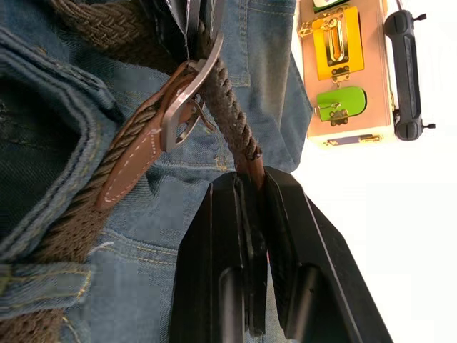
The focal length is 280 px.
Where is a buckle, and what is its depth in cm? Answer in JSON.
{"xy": [189, 96], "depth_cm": 9.3}
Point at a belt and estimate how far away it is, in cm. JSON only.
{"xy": [118, 28], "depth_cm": 10.5}
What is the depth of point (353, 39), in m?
0.48
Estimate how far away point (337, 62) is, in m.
0.49
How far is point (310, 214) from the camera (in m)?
0.07
